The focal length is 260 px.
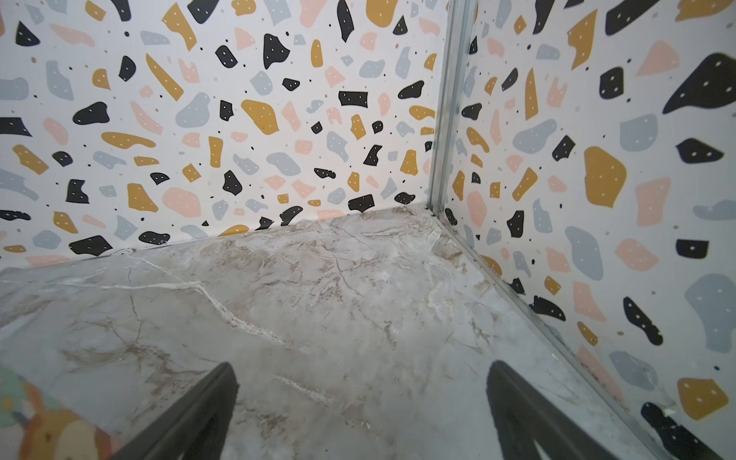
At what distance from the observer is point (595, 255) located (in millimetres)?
292

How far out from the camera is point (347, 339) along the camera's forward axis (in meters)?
0.30

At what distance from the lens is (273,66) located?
1.310ft

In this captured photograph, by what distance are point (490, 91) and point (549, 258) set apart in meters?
0.25

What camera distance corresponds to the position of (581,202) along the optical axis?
0.30 m

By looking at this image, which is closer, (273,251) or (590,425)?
(590,425)

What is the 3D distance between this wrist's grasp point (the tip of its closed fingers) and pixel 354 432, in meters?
0.18

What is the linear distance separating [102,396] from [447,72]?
2.002 ft

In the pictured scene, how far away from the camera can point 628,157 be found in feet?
0.83

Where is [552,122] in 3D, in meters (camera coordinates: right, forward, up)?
(0.236, 0.319, 0.124)

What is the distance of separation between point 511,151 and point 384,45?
0.843 feet

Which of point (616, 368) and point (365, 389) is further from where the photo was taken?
point (616, 368)

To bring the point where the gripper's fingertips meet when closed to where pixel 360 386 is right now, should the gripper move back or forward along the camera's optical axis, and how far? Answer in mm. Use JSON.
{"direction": "forward", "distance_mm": 163}

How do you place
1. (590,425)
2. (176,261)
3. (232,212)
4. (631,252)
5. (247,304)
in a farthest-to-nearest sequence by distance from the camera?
(232,212)
(176,261)
(247,304)
(631,252)
(590,425)

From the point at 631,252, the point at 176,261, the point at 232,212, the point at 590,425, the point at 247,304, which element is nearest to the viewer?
the point at 590,425

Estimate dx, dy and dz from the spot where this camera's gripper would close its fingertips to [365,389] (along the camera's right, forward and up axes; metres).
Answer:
(0.004, 0.161, -0.099)

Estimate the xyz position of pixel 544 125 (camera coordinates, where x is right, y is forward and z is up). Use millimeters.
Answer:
(233, 329, 124)

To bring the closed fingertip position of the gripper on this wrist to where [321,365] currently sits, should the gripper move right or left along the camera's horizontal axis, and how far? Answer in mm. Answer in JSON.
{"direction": "left", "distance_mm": 43}

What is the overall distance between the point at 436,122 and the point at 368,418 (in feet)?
1.54

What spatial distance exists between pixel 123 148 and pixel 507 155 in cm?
59.6

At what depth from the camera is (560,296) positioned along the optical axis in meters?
0.34

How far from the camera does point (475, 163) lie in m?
0.46

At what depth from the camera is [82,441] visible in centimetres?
12.5

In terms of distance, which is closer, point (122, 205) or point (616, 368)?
point (616, 368)

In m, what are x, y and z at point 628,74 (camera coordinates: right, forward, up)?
(0.253, 0.244, 0.138)

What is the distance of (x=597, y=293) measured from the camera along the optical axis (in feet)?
0.97

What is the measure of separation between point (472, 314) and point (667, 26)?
0.31 meters
